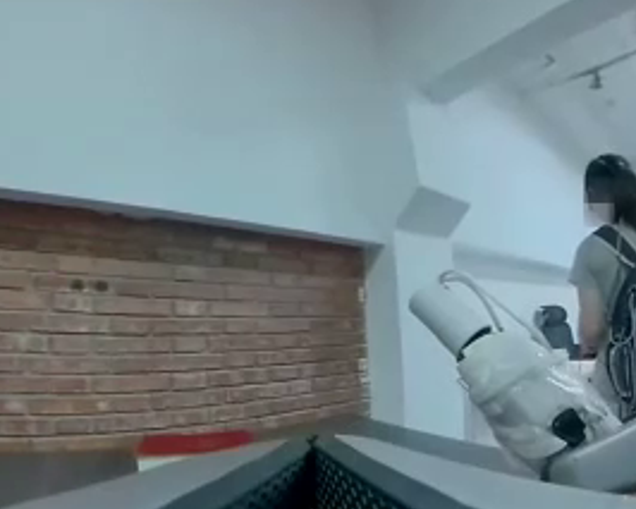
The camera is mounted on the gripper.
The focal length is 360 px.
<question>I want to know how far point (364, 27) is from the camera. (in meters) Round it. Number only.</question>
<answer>1.8</answer>
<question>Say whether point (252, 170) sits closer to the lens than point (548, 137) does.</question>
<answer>yes</answer>
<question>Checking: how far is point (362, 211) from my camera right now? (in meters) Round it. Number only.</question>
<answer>1.5</answer>
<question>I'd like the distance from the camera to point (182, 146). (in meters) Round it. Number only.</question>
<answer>1.1</answer>
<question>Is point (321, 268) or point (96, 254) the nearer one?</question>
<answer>point (96, 254)</answer>
